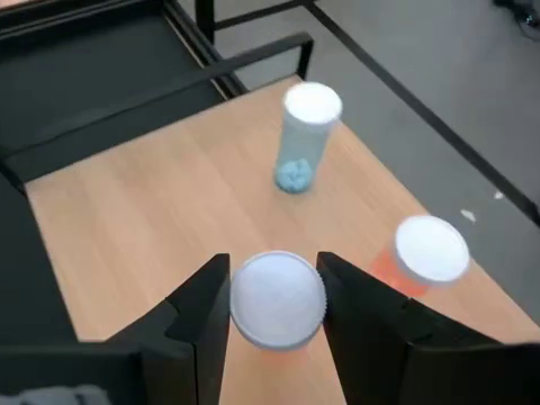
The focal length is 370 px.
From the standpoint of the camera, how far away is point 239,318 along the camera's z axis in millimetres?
97

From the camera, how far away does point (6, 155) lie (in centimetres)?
17.3

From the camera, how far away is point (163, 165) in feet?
0.711

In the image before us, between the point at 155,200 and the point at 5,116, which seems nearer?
the point at 155,200

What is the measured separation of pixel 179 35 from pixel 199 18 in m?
0.095

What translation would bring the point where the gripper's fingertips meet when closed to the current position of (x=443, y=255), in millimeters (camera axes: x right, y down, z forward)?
(61, 0, 26)

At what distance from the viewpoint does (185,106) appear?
1.451 ft

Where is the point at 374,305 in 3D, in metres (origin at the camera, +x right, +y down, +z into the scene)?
(0.020, 0.020, 0.073)

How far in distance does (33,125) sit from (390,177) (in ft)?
1.316

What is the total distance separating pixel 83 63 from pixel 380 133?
137.8cm

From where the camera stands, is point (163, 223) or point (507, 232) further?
point (507, 232)

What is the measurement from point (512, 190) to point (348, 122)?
2.305ft

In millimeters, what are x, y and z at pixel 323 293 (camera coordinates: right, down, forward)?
(14, 24, 98)

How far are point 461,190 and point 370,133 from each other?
0.427 m

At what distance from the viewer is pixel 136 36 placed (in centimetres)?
50.3

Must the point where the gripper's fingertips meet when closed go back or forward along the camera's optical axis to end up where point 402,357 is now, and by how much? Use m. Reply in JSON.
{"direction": "back", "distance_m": 0.048}

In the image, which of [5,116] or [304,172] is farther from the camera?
[5,116]

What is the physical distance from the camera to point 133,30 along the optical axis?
508mm

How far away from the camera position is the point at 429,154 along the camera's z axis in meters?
1.595

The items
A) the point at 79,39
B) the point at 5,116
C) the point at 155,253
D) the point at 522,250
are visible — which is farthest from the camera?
the point at 522,250

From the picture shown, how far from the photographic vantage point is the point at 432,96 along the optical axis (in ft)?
5.874

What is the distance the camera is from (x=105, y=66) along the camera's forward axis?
465mm

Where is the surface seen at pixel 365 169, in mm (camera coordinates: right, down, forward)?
(57, -20, 229)

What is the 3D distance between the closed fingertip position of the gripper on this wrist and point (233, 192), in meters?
0.107

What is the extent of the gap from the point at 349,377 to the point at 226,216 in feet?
0.432

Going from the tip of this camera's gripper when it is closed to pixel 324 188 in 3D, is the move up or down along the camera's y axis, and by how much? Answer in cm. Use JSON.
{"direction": "up", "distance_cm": 2.7}

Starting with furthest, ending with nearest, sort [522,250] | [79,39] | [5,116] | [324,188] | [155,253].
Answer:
[522,250] → [79,39] → [5,116] → [324,188] → [155,253]
